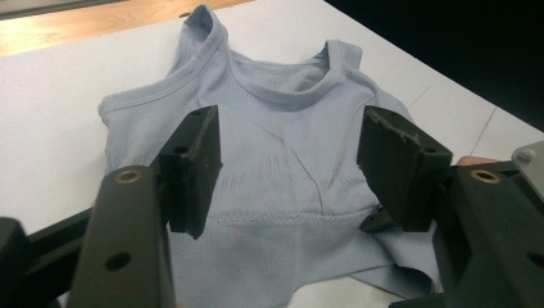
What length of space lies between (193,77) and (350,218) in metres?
0.198

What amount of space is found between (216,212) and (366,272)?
0.408 ft

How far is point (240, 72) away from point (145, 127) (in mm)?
119

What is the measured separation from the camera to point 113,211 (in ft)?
0.207

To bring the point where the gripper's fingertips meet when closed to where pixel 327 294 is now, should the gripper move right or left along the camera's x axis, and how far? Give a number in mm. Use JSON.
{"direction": "right", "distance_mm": 30}

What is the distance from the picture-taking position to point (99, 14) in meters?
0.374

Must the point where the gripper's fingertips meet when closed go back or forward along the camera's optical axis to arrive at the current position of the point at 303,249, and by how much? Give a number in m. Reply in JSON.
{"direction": "forward", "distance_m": 0.097}

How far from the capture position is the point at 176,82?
265mm

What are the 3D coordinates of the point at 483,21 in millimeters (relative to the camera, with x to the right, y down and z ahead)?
(392, -247, 513)

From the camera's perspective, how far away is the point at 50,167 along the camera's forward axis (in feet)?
0.677

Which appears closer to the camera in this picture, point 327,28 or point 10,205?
point 10,205

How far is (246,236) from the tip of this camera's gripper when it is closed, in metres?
0.111

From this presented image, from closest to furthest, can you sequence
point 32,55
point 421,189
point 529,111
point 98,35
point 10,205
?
1. point 421,189
2. point 10,205
3. point 32,55
4. point 98,35
5. point 529,111

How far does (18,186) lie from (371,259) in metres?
0.264

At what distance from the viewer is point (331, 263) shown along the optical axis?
0.212 metres

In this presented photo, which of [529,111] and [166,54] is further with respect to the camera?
[529,111]

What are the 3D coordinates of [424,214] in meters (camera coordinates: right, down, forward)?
(0.047, 0.019, 0.085)

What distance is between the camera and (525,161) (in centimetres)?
17.5

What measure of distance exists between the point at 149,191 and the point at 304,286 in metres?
0.163

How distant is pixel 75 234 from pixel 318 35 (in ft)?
1.453

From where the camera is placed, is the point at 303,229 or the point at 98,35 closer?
the point at 303,229

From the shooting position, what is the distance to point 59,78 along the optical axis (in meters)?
0.261

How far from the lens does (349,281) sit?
0.682 feet

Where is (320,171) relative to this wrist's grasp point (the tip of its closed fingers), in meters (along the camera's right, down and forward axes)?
(0.034, 0.014, 0.143)

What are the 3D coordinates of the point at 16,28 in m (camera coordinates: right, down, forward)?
(-0.294, -0.144, 0.319)

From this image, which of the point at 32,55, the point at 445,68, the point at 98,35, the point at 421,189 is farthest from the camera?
the point at 445,68

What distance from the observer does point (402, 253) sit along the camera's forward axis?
211 millimetres
